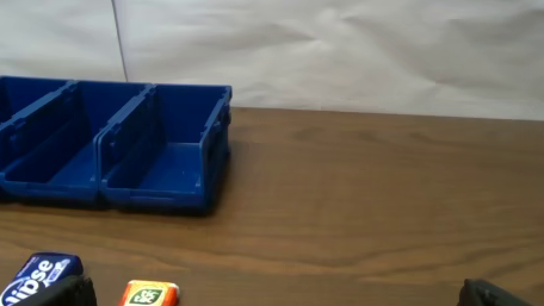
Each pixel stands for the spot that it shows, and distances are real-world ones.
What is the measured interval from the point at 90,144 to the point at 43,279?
0.250 metres

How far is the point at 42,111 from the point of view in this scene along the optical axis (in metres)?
0.411

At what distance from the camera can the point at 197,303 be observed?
0.295m

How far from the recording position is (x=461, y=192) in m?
0.426

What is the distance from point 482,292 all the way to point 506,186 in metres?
0.410

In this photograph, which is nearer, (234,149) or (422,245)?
(422,245)

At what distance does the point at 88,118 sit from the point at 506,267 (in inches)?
19.33

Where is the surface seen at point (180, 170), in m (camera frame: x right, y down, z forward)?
(-0.105, 0.021, 0.453)

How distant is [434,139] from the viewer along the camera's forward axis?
535mm

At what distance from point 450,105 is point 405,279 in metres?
0.345

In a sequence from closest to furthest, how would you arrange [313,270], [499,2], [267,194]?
[313,270] → [267,194] → [499,2]

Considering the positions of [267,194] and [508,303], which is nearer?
[508,303]

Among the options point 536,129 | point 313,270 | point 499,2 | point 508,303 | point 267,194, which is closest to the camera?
point 508,303

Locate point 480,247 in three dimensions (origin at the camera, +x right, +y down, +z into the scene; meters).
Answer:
(0.191, 0.086, 0.350)

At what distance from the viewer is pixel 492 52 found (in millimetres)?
527

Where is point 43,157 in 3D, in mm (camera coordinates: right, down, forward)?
(-243, 5, 419)

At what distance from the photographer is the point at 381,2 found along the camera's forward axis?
1.646 feet

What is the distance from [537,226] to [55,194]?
46.7 cm

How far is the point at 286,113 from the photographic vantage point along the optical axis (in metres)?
0.607

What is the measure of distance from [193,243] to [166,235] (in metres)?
0.029

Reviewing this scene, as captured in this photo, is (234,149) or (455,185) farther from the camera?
(234,149)

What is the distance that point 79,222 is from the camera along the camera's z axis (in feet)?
1.236

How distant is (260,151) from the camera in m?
0.501
